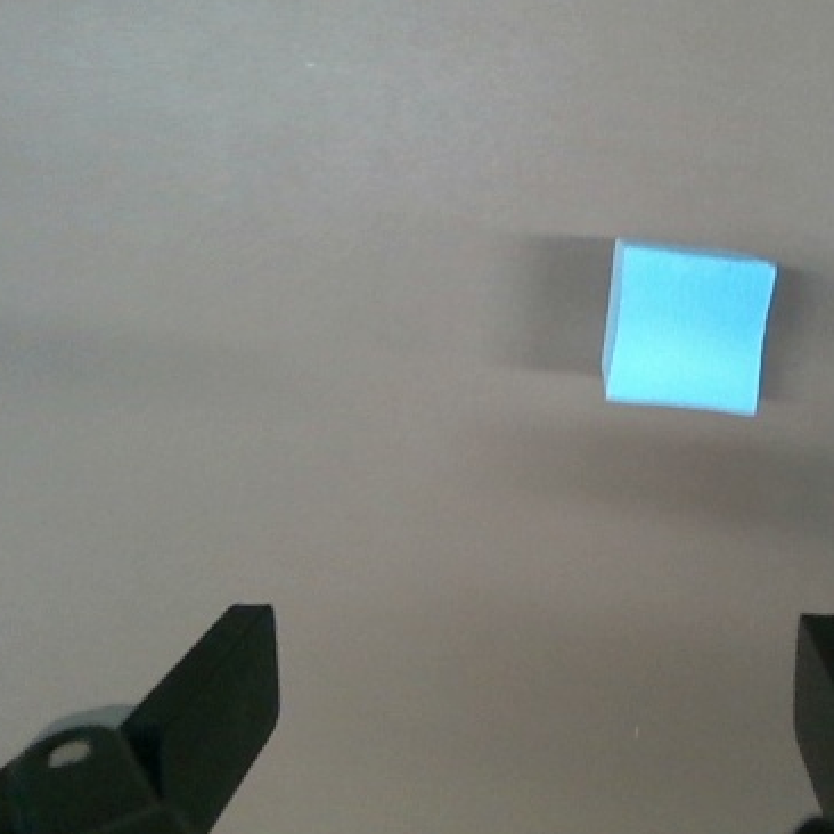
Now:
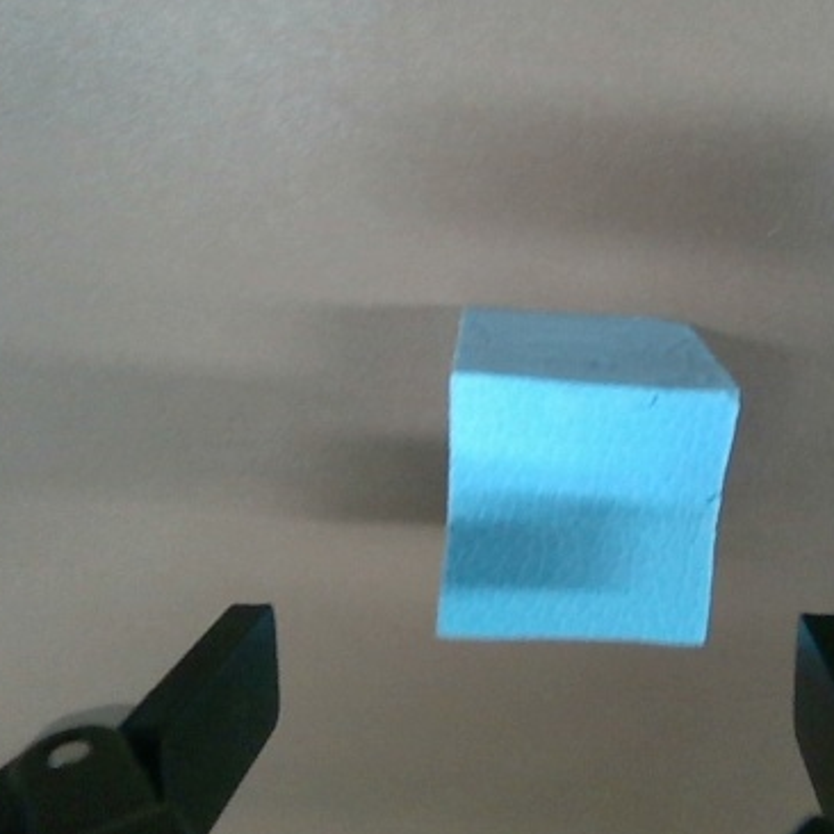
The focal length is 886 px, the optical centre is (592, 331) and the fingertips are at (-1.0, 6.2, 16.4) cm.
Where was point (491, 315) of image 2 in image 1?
[636, 238]
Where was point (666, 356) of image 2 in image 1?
[737, 257]
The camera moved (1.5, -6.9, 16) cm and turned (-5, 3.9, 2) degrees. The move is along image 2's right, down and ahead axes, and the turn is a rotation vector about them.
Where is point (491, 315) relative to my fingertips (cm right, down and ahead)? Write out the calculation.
Match in image 1: (636, 238)
Lens distortion: small
Without the rotation = (636, 238) rotated by (5, -3.9, -2) degrees = (571, 159)
Shift in y = 159 - 315 = -156 px
Pixels from centre = 159 - 331 = -172 px
Depth = (focal length · move down - pixels from centre · move ahead) / shift = (886 · (-6.9) - (-172) · 16) / (-156) = (-6113.4 - (-2752)) / (-156) = -3361.4 / (-156) = 21.5 cm
Right of the camera = (x - centre x) · depth / focal length = (491 - 592) · 21.5 / 886 = -2.5 cm
Down from the camera = (y - centre y) · depth / focal length = (315 - 331) · 21.5 / 886 = -0.4 cm
Offset = (right, down, depth) - fingertips = (-2.5, -0.4, 21.5) - (-1.0, 6.2, 16.4) = (-1.5, -6.6, 5.1) cm
If I closed now, would that point be between the fingertips? no
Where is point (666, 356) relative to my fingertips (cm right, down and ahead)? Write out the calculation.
Match in image 1: (737, 257)
Lens distortion: small
Without the rotation = (737, 257) rotated by (5, -3.9, -2) degrees = (673, 175)
Shift in y = 175 - 356 = -181 px
Pixels from centre = 175 - 331 = -156 px
Depth = (focal length · move down - pixels from centre · move ahead) / shift = (886 · (-6.9) - (-156) · 16) / (-181) = (-6113.4 - (-2496)) / (-181) = -3617.4 / (-181) = 20.0 cm
Right of the camera = (x - centre x) · depth / focal length = (666 - 592) · 20.0 / 886 = 1.7 cm
Down from the camera = (y - centre y) · depth / focal length = (356 - 331) · 20.0 / 886 = 0.6 cm
Offset = (right, down, depth) - fingertips = (1.7, 0.6, 20.0) - (-1.0, 6.2, 16.4) = (2.7, -5.6, 3.6) cm
If I closed now, would that point be between the fingertips? no
